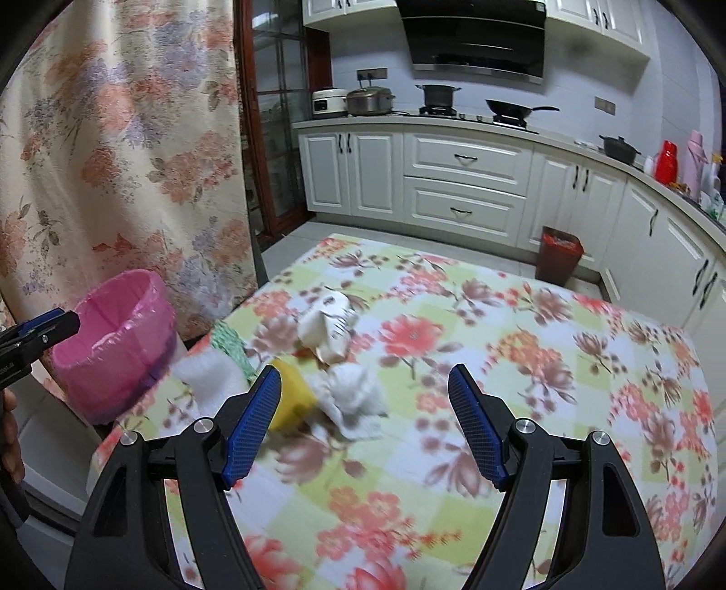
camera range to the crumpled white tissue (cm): 24
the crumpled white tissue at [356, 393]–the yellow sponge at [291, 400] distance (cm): 6
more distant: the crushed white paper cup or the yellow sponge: crushed white paper cup
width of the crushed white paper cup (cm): 6
